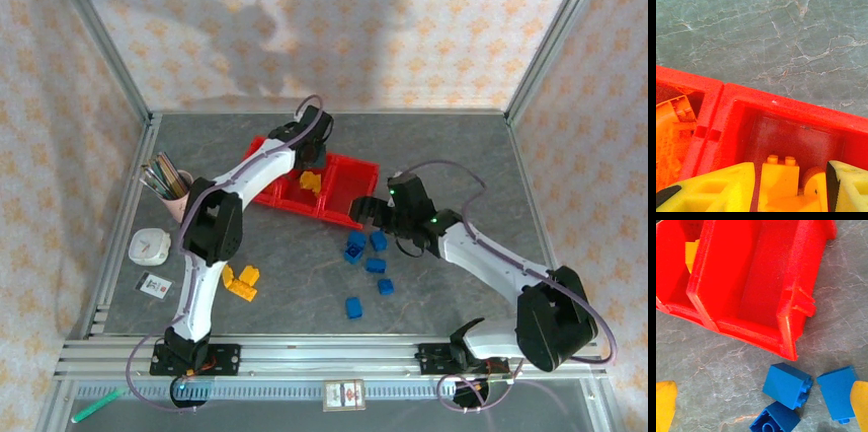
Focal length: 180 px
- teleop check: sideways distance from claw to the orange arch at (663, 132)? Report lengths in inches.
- left: 4.2 inches
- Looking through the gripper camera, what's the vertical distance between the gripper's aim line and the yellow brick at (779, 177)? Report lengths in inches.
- down: 1.7 inches
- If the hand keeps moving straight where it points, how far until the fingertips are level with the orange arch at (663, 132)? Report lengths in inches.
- 2.0 inches
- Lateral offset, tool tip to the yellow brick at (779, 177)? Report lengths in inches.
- left: 0.3 inches
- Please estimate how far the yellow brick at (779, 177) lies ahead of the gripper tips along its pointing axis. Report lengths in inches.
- 1.4 inches
